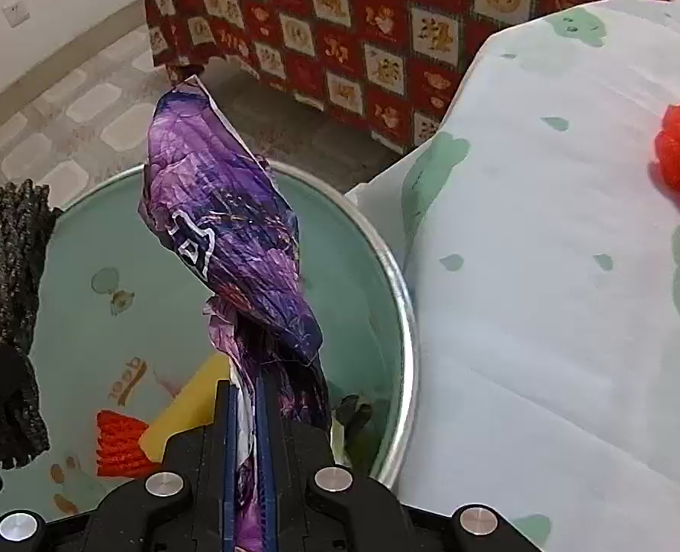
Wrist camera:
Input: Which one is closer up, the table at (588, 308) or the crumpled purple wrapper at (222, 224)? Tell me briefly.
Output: Going with the crumpled purple wrapper.
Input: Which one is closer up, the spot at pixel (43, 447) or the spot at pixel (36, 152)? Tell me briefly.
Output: Going with the spot at pixel (43, 447).
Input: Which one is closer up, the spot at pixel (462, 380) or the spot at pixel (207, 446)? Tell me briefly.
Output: Going with the spot at pixel (207, 446).
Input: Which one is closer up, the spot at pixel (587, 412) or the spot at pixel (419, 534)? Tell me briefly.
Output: Going with the spot at pixel (419, 534).
